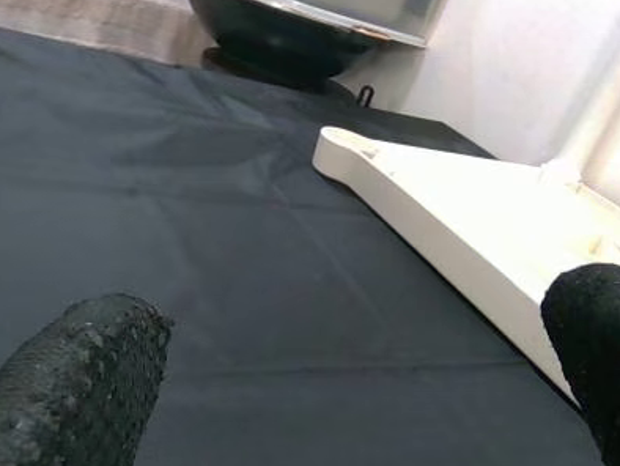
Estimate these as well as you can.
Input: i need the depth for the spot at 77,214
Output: I'd say 394mm.
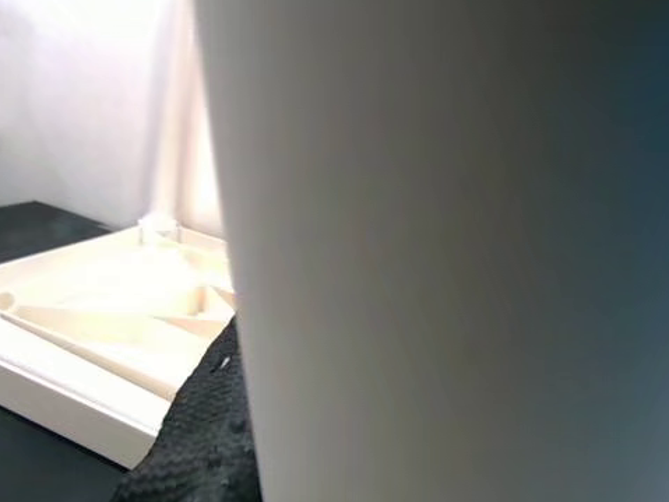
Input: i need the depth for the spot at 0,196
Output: I'd say 929mm.
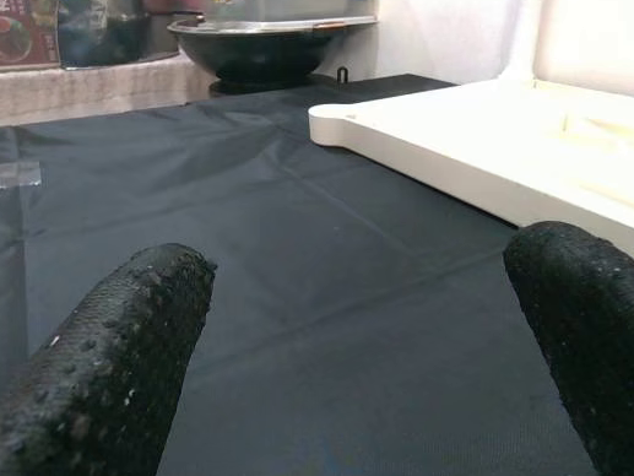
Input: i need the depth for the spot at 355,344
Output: I'd say 262mm.
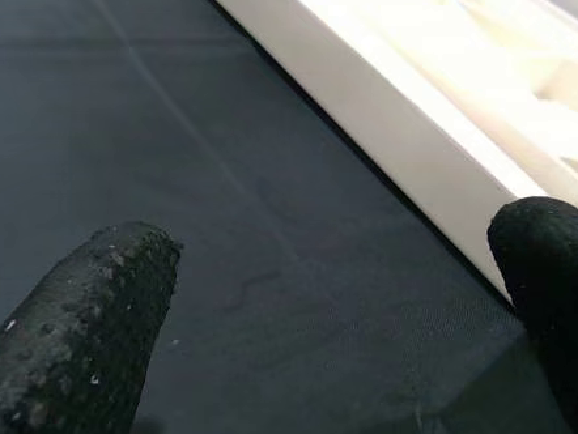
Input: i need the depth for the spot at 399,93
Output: I'd say 237mm.
